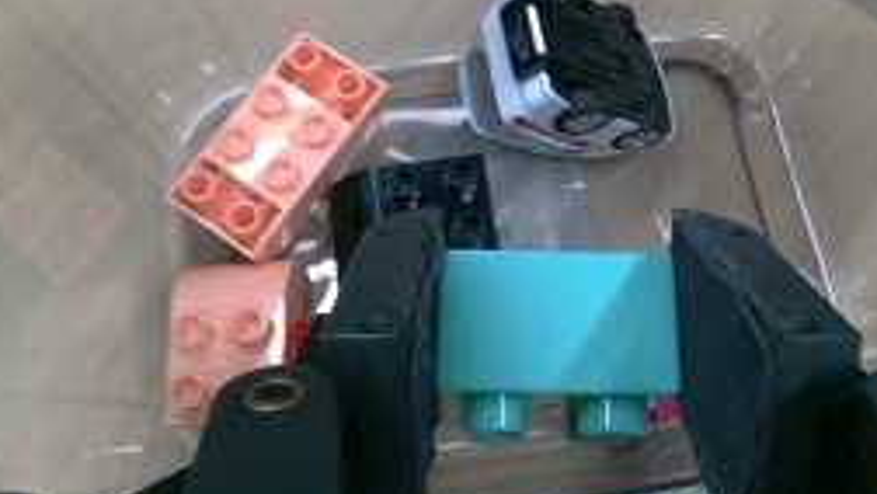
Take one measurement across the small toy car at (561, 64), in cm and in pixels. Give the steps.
Real size ~ 6.1 cm
Edges: (464, 64), (659, 64)
Size in the image = 659 - 464 = 195 px
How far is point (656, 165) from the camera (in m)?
0.246
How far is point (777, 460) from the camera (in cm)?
7.6
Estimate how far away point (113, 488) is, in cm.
21.2
